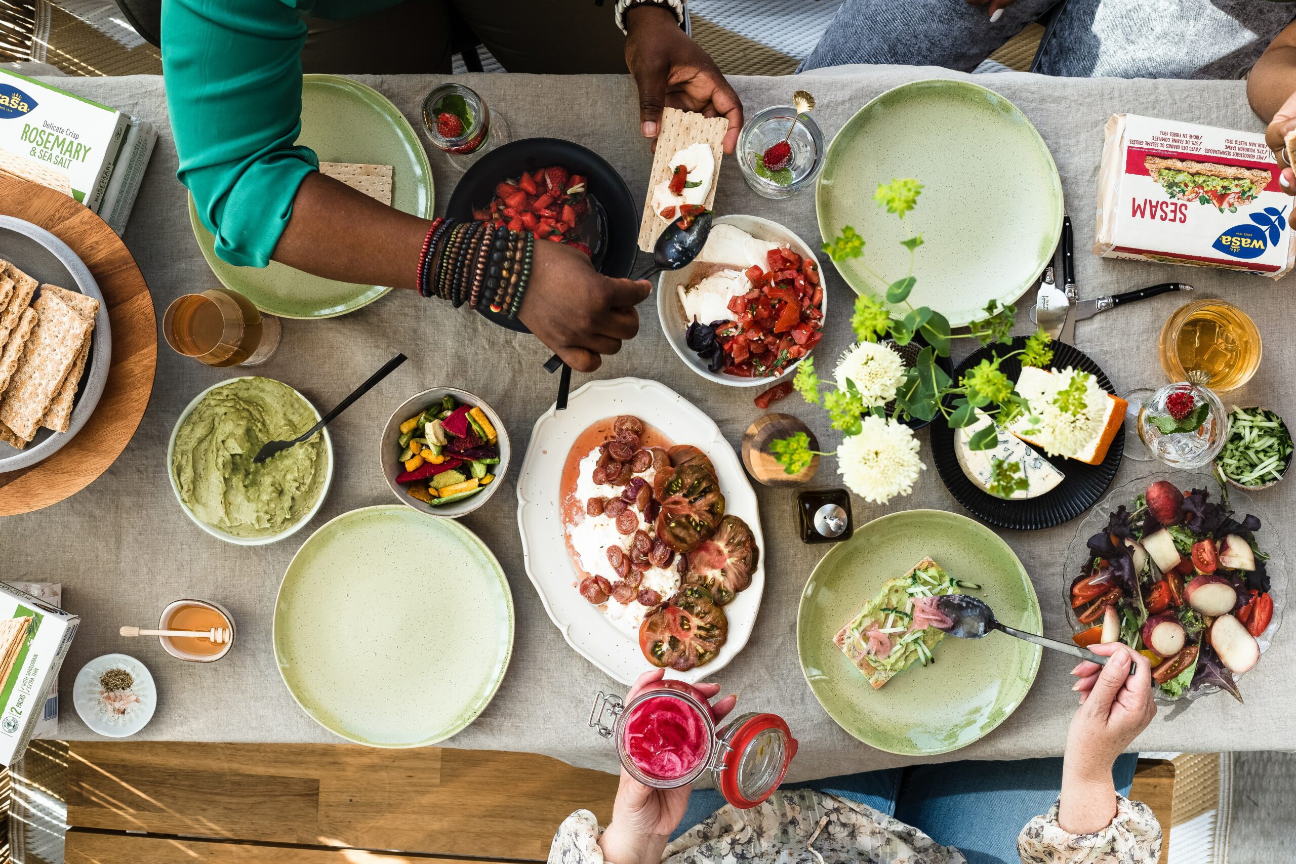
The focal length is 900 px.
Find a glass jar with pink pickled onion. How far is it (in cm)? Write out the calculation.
Pixel: (696, 742)
Edge pixels: (590, 714), (787, 768)
Span in pixels = √((787 - 590)² + (768 - 714)²) = 204 px
True span ≈ 19.0 cm
Depth = focal length × true span / span in pixels = 900 × 19.0 / 204 = 83.8 cm
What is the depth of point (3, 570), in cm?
99.5
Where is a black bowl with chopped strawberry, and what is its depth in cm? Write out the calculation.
Pixel: (550, 201)
Edge pixels: (464, 172), (638, 232)
Span in pixels = √((638 - 464)² + (232 - 172)²) = 184 px
True span ≈ 19.4 cm
Depth = focal length × true span / span in pixels = 900 × 19.4 / 184 = 94.9 cm
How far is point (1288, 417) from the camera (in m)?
0.966
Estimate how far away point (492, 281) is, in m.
0.832
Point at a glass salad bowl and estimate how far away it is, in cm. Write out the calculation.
Pixel: (1216, 495)
Edge pixels: (1076, 529), (1286, 575)
Span in pixels = √((1286 - 1076)² + (575 - 529)²) = 215 px
True span ≈ 22.3 cm
Depth = focal length × true span / span in pixels = 900 × 22.3 / 215 = 93.3 cm
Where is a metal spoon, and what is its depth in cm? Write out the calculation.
Pixel: (985, 621)
Edge pixels: (936, 605), (1135, 670)
Span in pixels = √((1135 - 936)² + (670 - 605)²) = 209 px
True span ≈ 21.5 cm
Depth = focal length × true span / span in pixels = 900 × 21.5 / 209 = 92.6 cm
